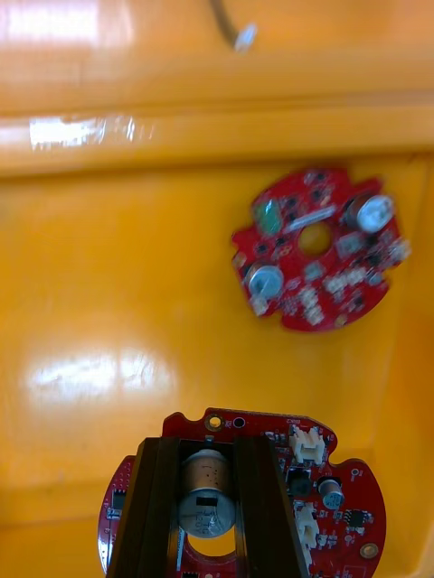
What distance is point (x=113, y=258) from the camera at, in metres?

0.192 metres or so.

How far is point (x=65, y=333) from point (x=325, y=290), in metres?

Close to 0.152 metres.

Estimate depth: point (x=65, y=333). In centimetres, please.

20.9 centimetres, roughly.

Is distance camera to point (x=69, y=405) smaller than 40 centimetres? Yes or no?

Yes

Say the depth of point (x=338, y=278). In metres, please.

I'd say 0.194 metres.

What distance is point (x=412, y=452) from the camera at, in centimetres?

Roughly 23.0 centimetres from the viewpoint.

